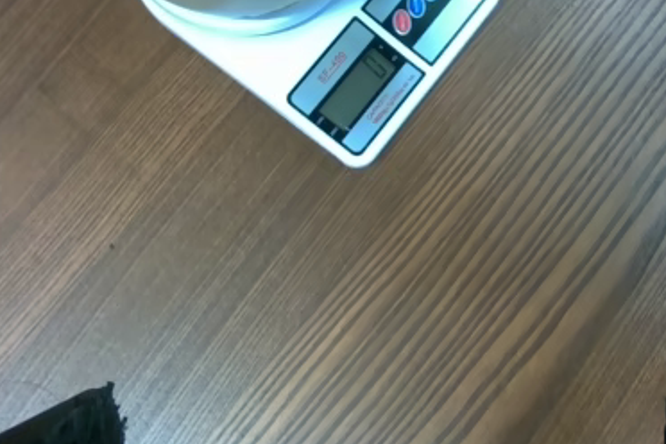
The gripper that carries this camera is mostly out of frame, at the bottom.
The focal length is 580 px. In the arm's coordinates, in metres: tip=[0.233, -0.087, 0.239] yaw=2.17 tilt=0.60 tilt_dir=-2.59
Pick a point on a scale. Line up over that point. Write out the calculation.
Scale: at (341, 58)
Spot straight below the gripper: (388, 335)
Error right in the image ≈ -0.031 m
Error up in the image ≈ 0.163 m
Image right, in the arm's axes = (cos(yaw), sin(yaw)) = (cos(2.17), sin(2.17)) = (-0.564, 0.826)
Image up, in the arm's axes = (-sin(yaw), cos(yaw)) = (-0.826, -0.564)
Move = error right × image right + error up × image up = -0.031 × (-0.564, 0.826) + 0.163 × (-0.826, -0.564) = (-0.117, -0.118) m
Goal = tip + move = (0.233, -0.087) + (-0.117, -0.118) = (0.116, -0.205) m
Distance to move = √((-0.117)² + (-0.118)²) = 0.166 m
Lined up before moving (within 0.02 m)? 0.166 ≥ 0.02, so no
